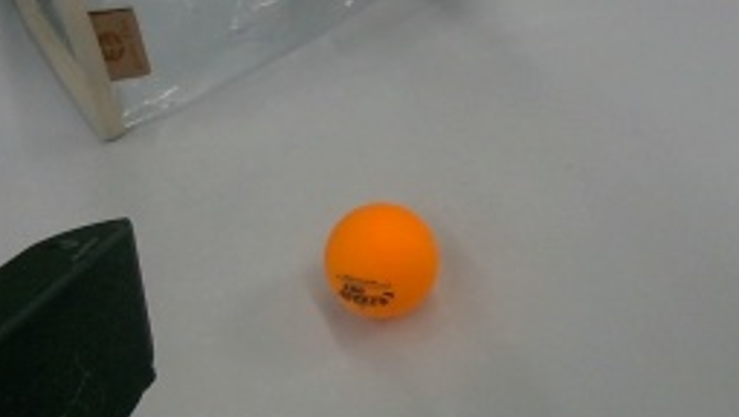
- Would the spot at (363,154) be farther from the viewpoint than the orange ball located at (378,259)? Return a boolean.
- True
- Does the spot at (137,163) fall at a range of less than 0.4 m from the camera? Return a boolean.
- True
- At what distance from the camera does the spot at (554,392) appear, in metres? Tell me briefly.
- I'd estimate 0.205 m.
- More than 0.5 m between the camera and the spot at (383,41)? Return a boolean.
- False
